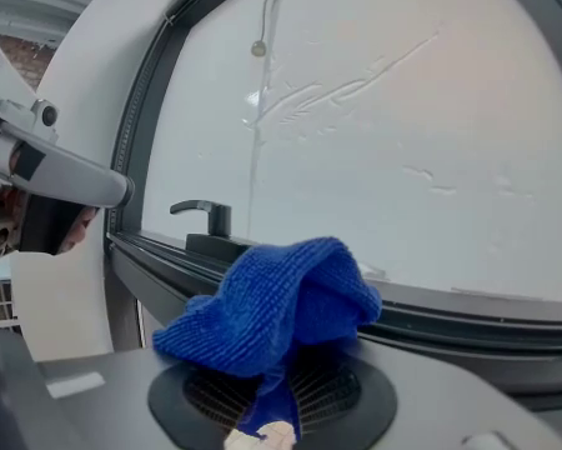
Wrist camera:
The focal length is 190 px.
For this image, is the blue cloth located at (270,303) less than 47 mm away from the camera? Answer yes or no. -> No.
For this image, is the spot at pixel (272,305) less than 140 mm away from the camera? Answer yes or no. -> Yes.
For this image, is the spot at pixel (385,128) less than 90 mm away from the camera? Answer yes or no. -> No.
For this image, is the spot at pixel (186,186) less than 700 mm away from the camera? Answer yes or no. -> Yes.
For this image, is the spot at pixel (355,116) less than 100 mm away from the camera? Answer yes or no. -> No.
